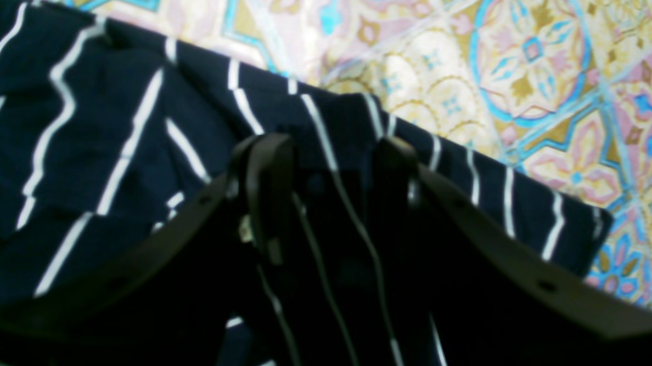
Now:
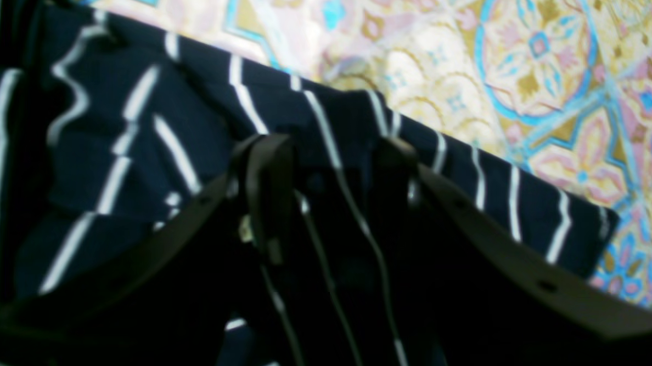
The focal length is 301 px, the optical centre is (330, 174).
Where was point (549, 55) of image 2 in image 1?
[543, 59]
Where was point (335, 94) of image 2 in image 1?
[332, 97]
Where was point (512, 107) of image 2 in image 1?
[506, 109]
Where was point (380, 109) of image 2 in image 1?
[376, 112]
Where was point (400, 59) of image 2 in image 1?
[396, 63]
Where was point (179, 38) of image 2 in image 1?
[179, 43]
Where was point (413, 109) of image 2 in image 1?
[409, 112]
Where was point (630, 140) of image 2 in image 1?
[625, 142]
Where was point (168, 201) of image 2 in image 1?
[170, 202]
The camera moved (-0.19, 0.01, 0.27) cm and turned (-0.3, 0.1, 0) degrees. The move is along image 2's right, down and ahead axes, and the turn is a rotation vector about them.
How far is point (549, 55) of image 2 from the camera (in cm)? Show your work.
Match in image 1: (543, 59)
Lens distortion: small
Corrected for the turn = (543, 59) rotated by (0.3, -0.1, 0) degrees = (543, 57)
Parallax in x = 543 − 549 = -6 px, too small to triangulate
Estimated depth ≈ 17.7 cm
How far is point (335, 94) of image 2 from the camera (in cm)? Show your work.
Match in image 1: (332, 97)
Lens distortion: small
Corrected for the turn = (332, 97) rotated by (0.3, -0.1, 0) degrees = (331, 95)
Parallax in x = 331 − 335 = -4 px, too small to triangulate
Estimated depth ≈ 13.2 cm
